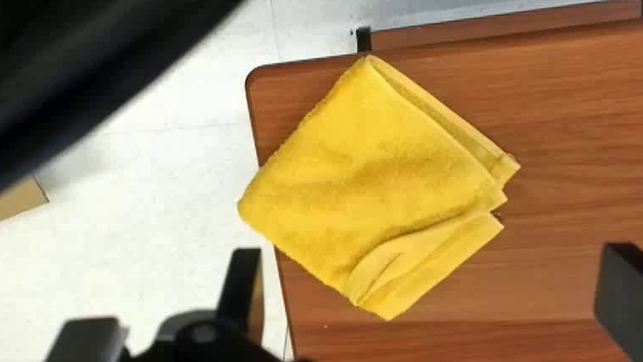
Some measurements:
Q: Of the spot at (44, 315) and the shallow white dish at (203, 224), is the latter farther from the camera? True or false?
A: No shallow white dish in this image
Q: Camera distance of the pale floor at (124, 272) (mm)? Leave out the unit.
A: 1430
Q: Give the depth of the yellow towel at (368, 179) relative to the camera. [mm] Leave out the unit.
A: 482
